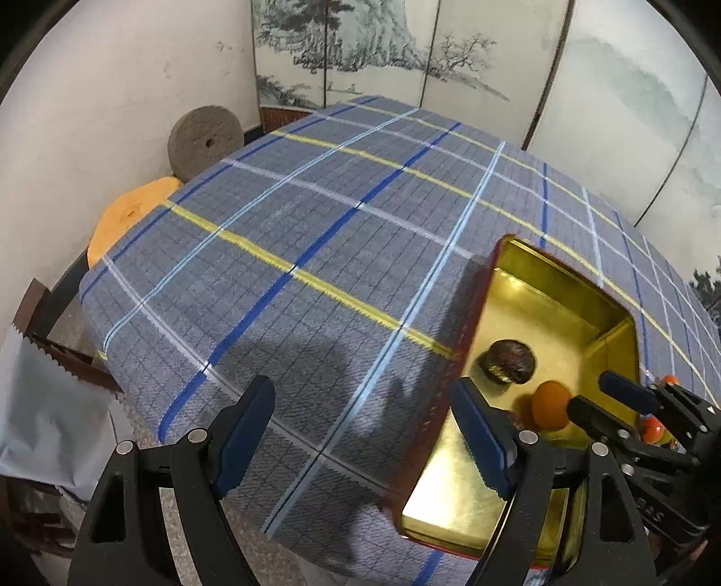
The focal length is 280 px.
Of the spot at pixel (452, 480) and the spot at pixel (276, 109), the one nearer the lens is the spot at pixel (452, 480).
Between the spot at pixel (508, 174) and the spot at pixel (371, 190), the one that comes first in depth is the spot at pixel (371, 190).
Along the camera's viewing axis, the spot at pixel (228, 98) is 1.110 metres out.
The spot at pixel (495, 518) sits 0.133 metres from the camera.
